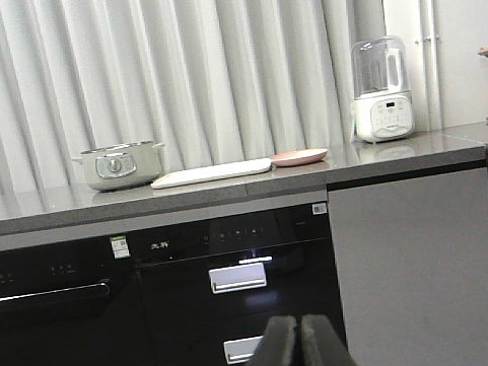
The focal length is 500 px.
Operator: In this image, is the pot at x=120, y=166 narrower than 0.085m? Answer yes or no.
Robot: no
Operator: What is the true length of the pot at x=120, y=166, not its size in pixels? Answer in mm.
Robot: 240mm.
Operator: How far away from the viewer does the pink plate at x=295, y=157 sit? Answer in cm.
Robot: Somewhere near 166.1cm.
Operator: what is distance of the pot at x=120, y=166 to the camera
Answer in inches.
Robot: Looks like 63.5in.
